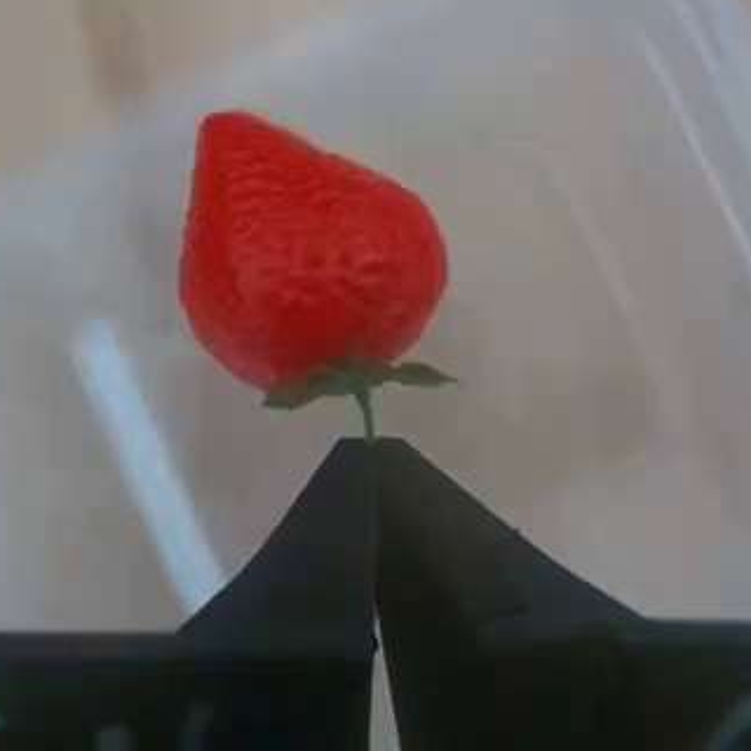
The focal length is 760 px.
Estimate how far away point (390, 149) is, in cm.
17.1
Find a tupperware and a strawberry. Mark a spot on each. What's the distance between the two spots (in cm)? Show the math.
Tupperware: pixel (731, 212), depth: about 16.3 cm
Strawberry: pixel (308, 254), depth: about 10.5 cm
Gap in the image plane: about 9.3 cm
Depth gap = 16.3 - 10.5 = 5.8 cm
Straight-line distance = sqrt(gap in the image plane^2 + depth gap^2) = sqrt(9.3^2 + 5.8^2) = 11.0 cm
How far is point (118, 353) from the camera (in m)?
0.180
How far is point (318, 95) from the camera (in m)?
0.173
